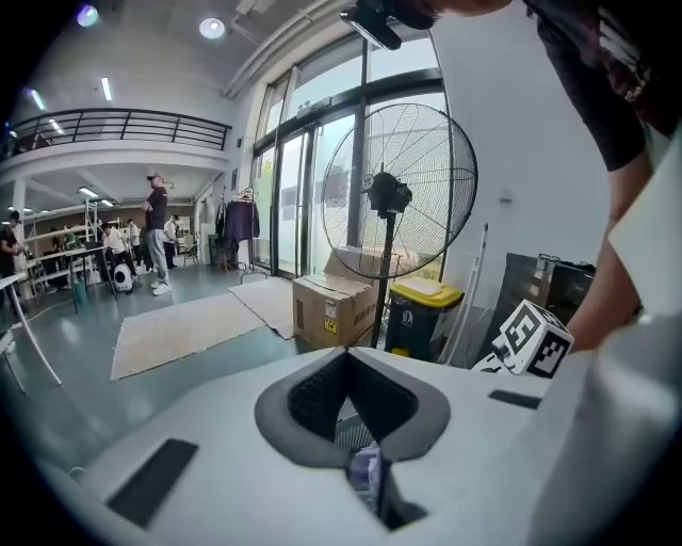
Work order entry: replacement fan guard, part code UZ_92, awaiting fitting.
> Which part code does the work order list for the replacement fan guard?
Part code UZ_92
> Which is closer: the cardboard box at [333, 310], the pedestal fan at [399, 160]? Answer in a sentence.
That's the cardboard box.
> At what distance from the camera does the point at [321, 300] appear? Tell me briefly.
Estimated at 96.0 cm.
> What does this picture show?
A fisheye view from a gripper shows a bright, high-ceilinged workspace with a large black fan, a cardboard box, a bin, mats on the floor and several people in the background.
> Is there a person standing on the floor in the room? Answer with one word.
Yes
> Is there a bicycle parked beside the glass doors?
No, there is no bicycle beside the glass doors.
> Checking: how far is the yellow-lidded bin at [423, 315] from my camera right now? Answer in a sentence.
I'd estimate 77.8 cm.
